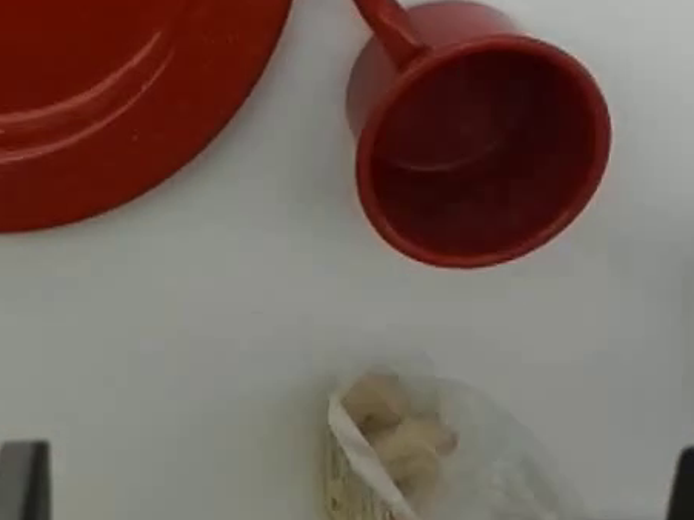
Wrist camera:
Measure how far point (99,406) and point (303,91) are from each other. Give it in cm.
18.8 cm
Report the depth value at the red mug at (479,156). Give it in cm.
52.2 cm
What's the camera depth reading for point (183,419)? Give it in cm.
56.7 cm
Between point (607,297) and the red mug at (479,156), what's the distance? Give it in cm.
10.0 cm
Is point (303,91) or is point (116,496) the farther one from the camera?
point (116,496)
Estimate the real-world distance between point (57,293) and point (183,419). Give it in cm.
9.5 cm
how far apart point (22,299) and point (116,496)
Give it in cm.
12.6 cm
